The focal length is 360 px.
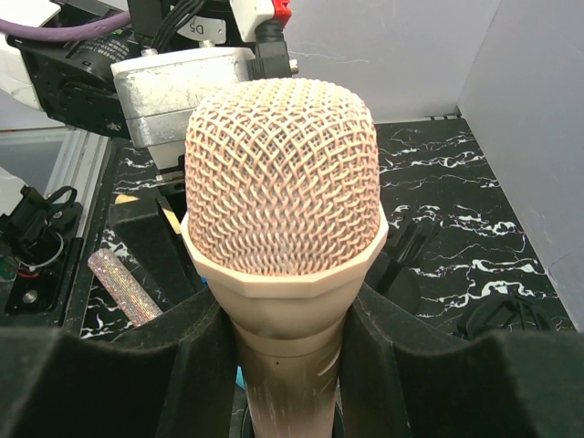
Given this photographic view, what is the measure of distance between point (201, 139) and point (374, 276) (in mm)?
490

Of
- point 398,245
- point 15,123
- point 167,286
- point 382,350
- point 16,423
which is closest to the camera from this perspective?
point 16,423

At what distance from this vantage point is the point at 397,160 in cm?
68.4

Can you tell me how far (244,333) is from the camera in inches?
3.74

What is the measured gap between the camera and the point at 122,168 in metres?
0.678

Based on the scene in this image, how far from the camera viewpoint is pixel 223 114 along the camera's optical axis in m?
0.069

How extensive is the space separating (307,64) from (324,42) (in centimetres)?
5.0

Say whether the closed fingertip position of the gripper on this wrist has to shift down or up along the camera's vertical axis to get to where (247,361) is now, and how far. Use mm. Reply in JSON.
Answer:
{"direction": "down", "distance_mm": 21}

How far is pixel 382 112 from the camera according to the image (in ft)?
2.571

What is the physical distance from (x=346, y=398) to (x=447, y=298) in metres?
0.477

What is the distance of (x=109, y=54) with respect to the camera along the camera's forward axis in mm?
215

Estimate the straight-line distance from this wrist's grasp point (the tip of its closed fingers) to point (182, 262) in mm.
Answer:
62

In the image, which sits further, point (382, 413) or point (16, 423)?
point (382, 413)

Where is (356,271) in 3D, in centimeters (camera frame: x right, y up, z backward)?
(1.4, -1.1, -7.8)

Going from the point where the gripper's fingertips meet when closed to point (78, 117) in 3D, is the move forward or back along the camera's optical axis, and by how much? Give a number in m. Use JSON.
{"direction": "forward", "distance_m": 0.083}

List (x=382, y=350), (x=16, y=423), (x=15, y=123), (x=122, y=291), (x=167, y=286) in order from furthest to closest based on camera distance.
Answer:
(x=15, y=123)
(x=122, y=291)
(x=167, y=286)
(x=382, y=350)
(x=16, y=423)

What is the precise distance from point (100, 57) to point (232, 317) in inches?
7.81

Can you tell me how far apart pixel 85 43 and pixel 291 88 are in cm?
20.5

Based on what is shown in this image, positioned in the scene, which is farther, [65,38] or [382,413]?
[65,38]

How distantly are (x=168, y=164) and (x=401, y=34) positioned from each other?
620mm

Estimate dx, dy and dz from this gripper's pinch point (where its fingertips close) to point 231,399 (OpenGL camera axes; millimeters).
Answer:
(-17, -35, 39)

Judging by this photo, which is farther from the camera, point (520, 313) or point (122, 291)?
point (122, 291)

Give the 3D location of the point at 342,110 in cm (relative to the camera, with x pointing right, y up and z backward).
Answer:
(1.0, 2.2, -7.2)

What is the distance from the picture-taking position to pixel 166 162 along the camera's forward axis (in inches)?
6.61

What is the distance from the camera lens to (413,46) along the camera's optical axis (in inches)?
26.03

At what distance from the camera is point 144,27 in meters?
0.191

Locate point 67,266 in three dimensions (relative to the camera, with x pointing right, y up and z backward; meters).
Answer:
(-0.358, -0.070, -0.563)
